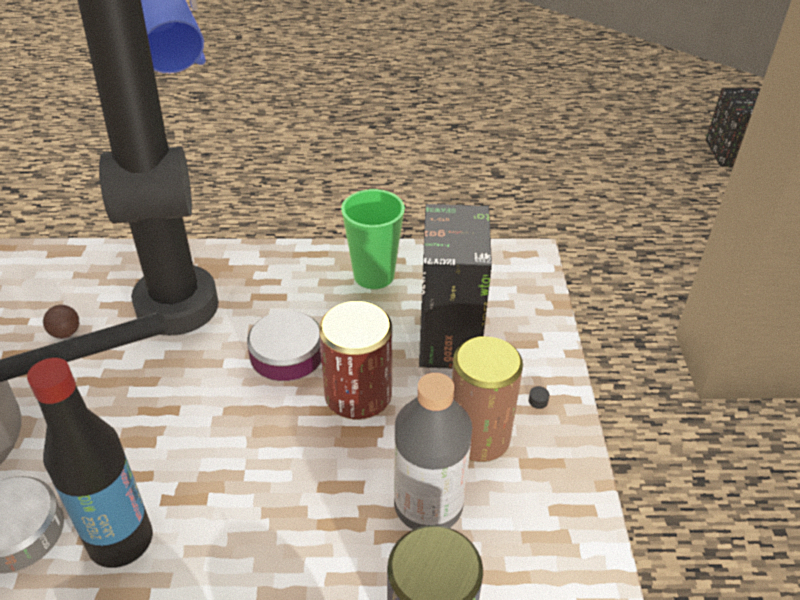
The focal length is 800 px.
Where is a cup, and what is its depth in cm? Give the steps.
Location: (373, 240)
Opposite edges: (373, 190), (373, 288)
Size in the image = 288 - 190 = 98 px
Actual size ~ 12.1 cm
Distance = focal length * actual size / size in the image = 800 * 12.1 / 98 = 98.8 cm
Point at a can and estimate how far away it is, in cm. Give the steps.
Location: (356, 359)
Opposite edges: (356, 302), (356, 419)
Size in the image = 419 - 302 = 117 px
Actual size ~ 12.5 cm
Distance = focal length * actual size / size in the image = 800 * 12.5 / 117 = 85.5 cm
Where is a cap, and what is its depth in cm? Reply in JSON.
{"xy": [538, 397], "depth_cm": 86.0}
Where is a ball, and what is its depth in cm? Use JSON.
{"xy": [61, 321], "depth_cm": 90.9}
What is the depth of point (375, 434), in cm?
83.8
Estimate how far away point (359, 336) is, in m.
0.79
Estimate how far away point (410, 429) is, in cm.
67.6
